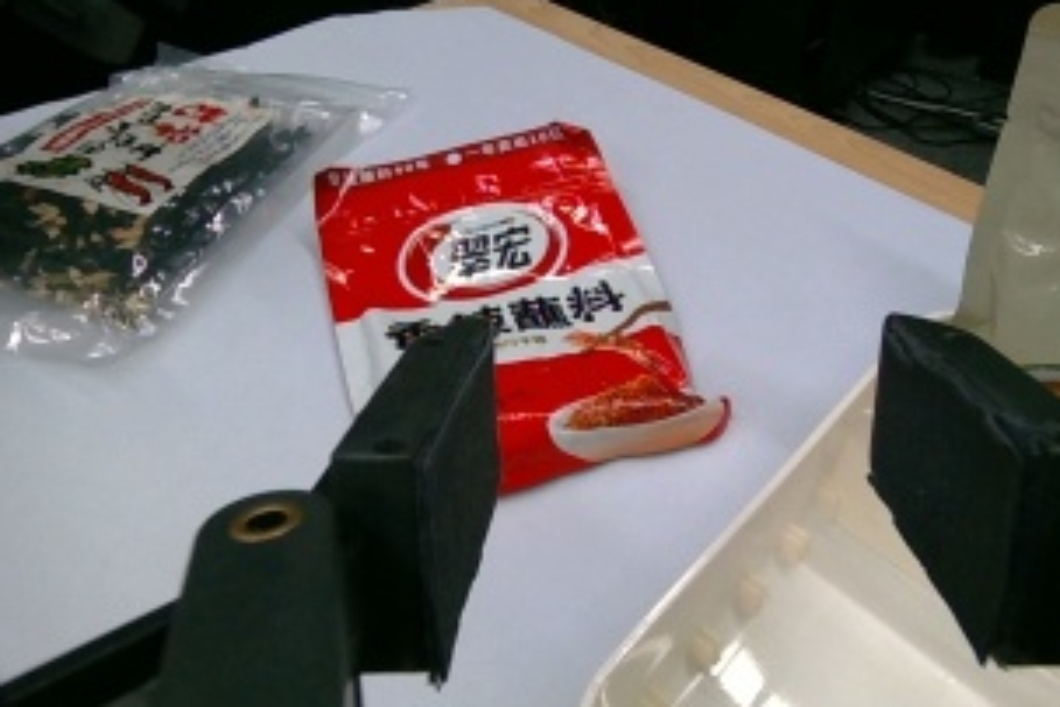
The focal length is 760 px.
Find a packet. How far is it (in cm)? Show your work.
Position in the image: (481, 229)
Edge pixels: (341, 349), (657, 270)
Apparent size = sqrt((657 - 341)^2 + (349 - 270)^2) = 326 px
True size: about 15.5 cm
Depth = focal length * true size / apparent size = 760 * 15.5 / 326 = 36.1 cm
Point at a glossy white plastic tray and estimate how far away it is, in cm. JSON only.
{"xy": [799, 642], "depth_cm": 25.2}
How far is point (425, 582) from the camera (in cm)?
7.0
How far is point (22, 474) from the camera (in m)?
0.30
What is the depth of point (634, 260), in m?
0.39
